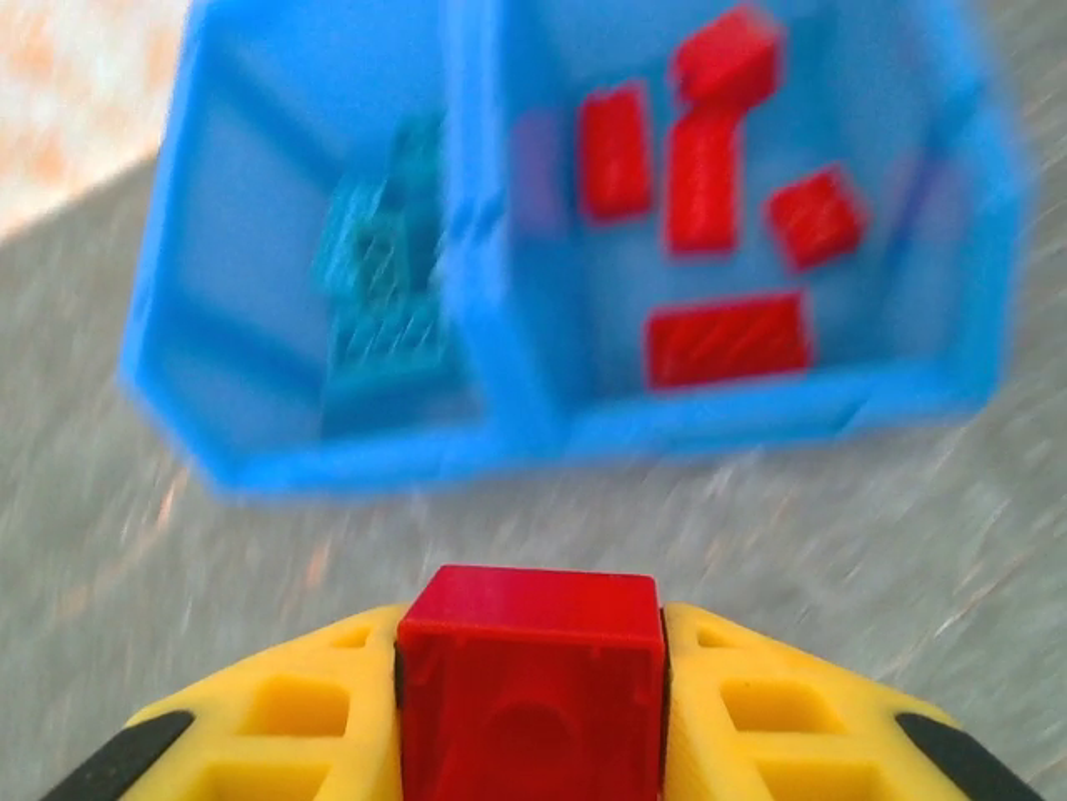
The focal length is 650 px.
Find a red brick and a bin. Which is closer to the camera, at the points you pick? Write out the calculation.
Red brick: at (530, 643), depth ≈ 7.1 cm
Bin: at (500, 438), depth ≈ 24.9 cm
Compare the depths: 7.1 < 24.9
Closer to the camera: red brick
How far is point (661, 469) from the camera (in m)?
0.284
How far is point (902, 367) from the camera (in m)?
0.213
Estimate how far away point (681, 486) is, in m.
0.279
